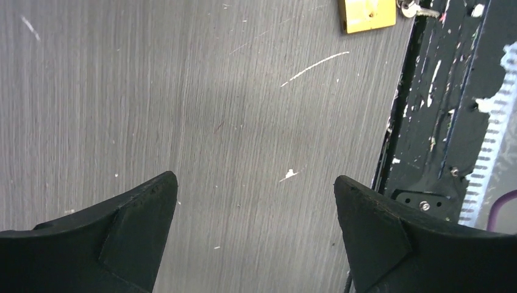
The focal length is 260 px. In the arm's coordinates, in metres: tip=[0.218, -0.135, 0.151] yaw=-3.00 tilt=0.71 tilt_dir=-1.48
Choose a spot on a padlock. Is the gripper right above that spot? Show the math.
Padlock: at (367, 14)
Going straight down, the gripper lands at: (249, 144)
Offset right in the image ≈ 0.113 m
Offset up in the image ≈ 0.128 m
Image right, in the arm's axes = (cos(yaw), sin(yaw)) = (cos(-3.00), sin(-3.00)) = (-0.990, -0.141)
Image up, in the arm's axes = (-sin(yaw), cos(yaw)) = (0.141, -0.990)
Move = offset right × image right + offset up × image up = 0.113 × (-0.990, -0.141) + 0.128 × (0.141, -0.990) = (-0.094, -0.143) m
Goal = tip + move = (0.218, -0.135) + (-0.094, -0.143) = (0.124, -0.278) m
Distance to move = √((-0.094)² + (-0.143)²) = 0.171 m
Lined up (within 0.02 m)? 0.171 ≥ 0.02, so no
